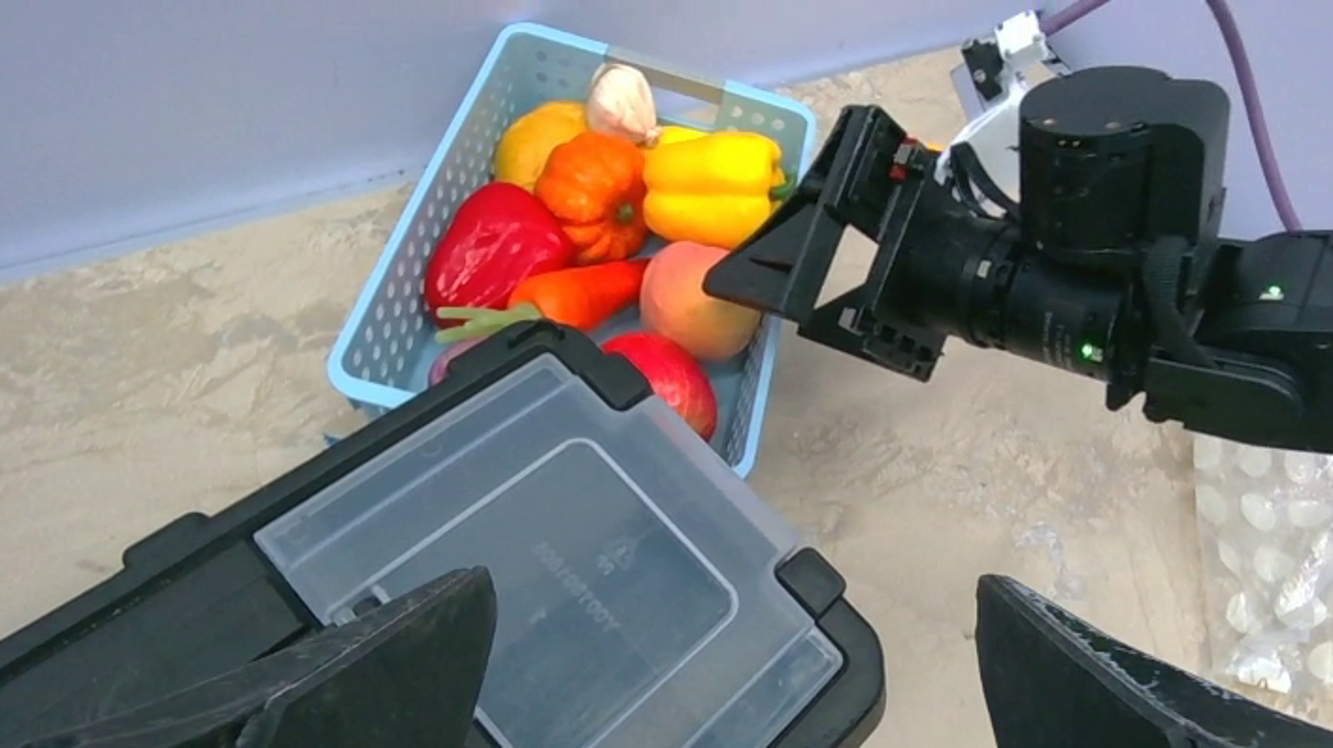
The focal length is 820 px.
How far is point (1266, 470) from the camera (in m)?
0.60
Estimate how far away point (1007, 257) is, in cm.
35.0
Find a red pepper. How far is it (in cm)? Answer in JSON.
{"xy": [504, 243], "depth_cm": 46.1}
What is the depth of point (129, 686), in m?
0.20
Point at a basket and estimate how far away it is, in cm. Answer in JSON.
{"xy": [542, 61], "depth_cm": 53.1}
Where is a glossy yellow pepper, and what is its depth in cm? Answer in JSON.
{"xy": [713, 174], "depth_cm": 46.7}
